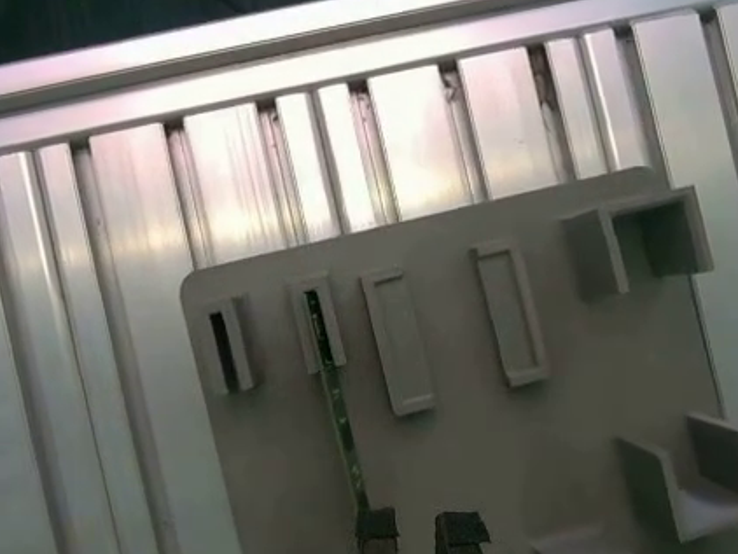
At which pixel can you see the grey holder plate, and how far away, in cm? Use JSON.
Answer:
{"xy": [515, 457], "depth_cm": 28.5}

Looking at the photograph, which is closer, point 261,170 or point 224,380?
point 224,380

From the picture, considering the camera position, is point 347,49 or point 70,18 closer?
point 347,49

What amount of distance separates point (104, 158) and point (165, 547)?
164 millimetres

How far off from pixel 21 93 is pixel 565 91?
0.23 meters

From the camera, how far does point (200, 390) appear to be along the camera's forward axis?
287 mm

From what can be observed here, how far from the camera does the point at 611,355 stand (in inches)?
11.38

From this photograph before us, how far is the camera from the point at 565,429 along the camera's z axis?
0.29 metres

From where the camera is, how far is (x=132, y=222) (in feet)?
0.95

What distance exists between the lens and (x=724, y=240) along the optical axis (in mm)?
300

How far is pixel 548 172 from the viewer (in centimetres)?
29.7

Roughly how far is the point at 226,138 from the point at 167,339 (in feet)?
0.29

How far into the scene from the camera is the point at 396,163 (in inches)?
11.60

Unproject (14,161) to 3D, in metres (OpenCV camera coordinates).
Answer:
(-0.147, -0.048, 0.287)

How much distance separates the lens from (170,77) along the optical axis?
30.0 centimetres

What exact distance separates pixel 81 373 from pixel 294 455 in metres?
0.10

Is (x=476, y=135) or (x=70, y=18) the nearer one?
(x=476, y=135)

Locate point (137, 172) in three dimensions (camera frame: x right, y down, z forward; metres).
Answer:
(-0.097, -0.044, 0.290)
